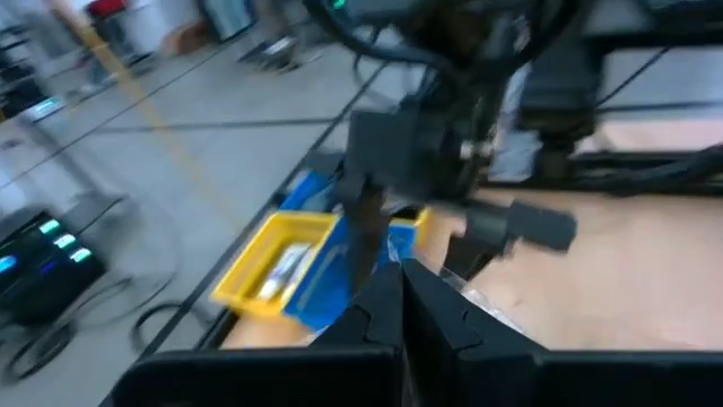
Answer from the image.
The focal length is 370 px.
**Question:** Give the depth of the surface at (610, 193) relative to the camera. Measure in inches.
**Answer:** About 18.5 inches.

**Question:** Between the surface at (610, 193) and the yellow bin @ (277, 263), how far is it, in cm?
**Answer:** About 45.8 centimetres.

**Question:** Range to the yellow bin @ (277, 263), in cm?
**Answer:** About 52.7 centimetres.

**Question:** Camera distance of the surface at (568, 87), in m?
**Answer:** About 0.423 metres.

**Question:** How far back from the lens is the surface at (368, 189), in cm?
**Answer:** About 24.5 centimetres.

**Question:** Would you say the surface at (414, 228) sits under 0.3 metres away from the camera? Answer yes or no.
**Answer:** No.

